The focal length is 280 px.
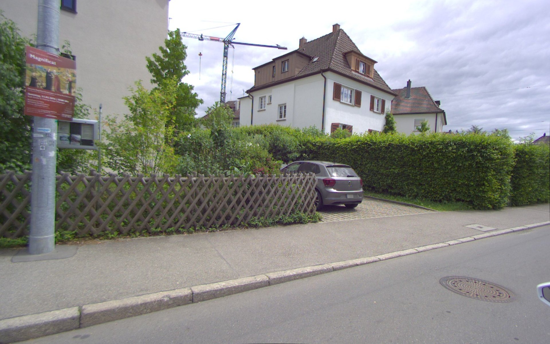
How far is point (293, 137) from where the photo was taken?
1659cm

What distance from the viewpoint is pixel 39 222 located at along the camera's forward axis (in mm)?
3841

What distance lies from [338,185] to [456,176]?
5609 mm

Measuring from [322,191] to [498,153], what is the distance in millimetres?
7611

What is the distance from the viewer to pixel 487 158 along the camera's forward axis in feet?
34.1

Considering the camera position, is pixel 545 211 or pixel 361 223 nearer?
pixel 361 223

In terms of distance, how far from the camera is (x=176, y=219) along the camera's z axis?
535 cm

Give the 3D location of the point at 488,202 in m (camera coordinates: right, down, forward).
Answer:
(8.29, 1.08, 11.07)

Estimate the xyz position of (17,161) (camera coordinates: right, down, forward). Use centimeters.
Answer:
(-420, -19, 457)

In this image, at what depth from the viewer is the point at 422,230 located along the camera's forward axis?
6685 mm

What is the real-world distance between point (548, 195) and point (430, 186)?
10385 mm

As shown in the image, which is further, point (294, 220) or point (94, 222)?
point (294, 220)

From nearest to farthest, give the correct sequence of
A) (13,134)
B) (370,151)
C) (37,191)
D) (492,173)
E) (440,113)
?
(37,191) → (13,134) → (492,173) → (370,151) → (440,113)

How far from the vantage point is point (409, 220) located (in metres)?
7.59

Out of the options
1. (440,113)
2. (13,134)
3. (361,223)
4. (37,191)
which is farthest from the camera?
(440,113)

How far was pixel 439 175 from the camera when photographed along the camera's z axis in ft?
36.1

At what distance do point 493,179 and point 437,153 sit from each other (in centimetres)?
230

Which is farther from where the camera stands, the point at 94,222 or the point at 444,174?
the point at 444,174

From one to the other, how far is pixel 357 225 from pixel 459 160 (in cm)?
645

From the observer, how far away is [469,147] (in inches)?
407

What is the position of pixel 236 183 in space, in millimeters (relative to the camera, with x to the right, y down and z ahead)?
(-877, 202, 6064)

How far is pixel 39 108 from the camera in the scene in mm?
3756

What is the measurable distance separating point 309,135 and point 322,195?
8.40 metres
